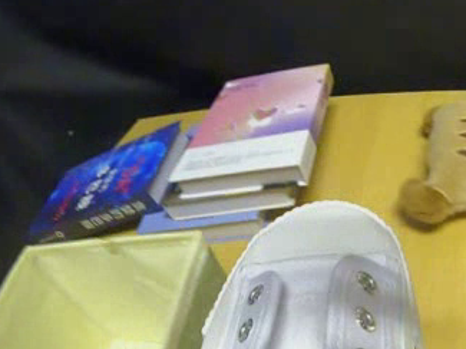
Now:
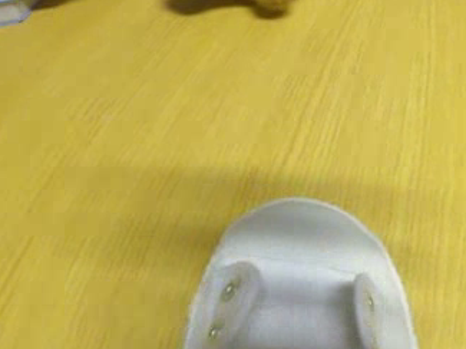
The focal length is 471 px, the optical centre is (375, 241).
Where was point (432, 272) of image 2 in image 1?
out of view
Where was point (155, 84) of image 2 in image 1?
[440, 301]
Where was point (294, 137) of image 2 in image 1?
out of view
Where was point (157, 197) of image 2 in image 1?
out of view
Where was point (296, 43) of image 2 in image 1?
out of view
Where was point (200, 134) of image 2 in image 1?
out of view
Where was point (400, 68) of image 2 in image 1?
out of view
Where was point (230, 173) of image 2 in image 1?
out of view
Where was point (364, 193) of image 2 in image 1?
out of view
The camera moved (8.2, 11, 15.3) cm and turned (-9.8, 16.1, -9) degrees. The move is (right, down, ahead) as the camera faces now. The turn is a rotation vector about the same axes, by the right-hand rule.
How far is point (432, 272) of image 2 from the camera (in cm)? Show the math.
Match in image 1: out of view, so can't triangulate
Estimated depth ≈ 22.6 cm
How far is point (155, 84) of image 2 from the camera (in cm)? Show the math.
Match in image 1: (440, 301)
Lens distortion: too large to triangulate
Estimated depth ≈ 27.5 cm
